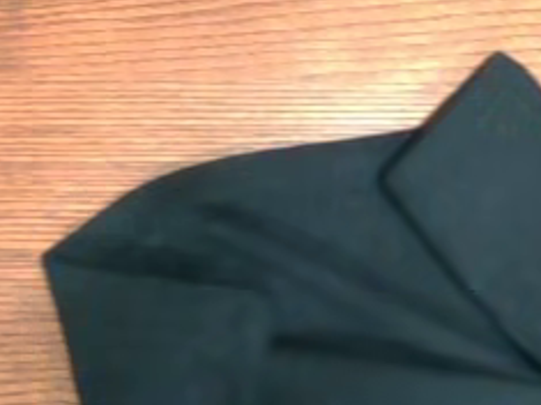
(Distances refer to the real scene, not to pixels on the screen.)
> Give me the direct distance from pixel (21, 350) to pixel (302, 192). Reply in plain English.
That's roughly 146 mm.
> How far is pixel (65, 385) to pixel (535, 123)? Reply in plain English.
They're about 253 mm apart.
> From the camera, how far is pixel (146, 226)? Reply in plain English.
Estimated at 350 mm.
